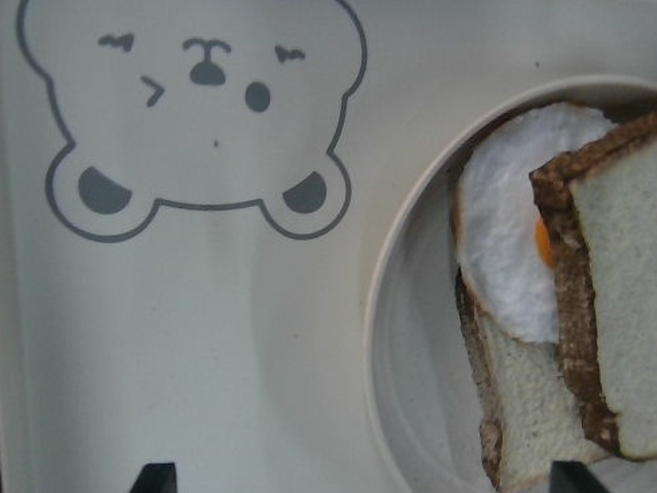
What's the range from the camera to the surface at x=109, y=423? Answer: 21.8 centimetres
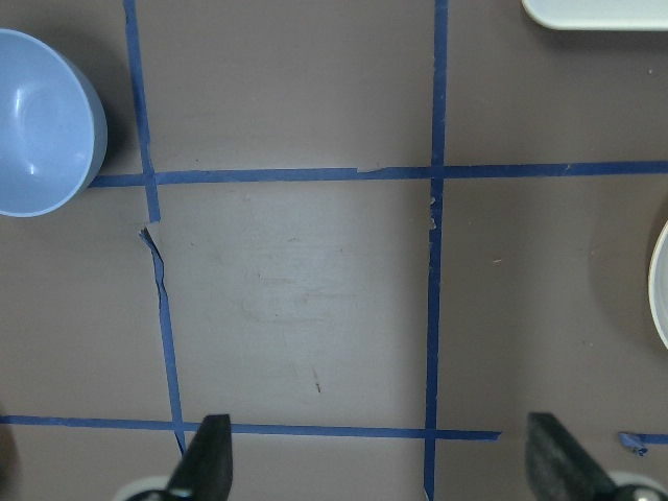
What's the range from the camera to the surface at x=545, y=211? Answer: 38.8 centimetres
